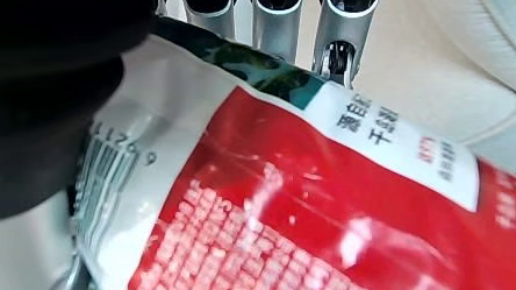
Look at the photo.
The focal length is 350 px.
the barcode near (106, 168) length = 1 inch
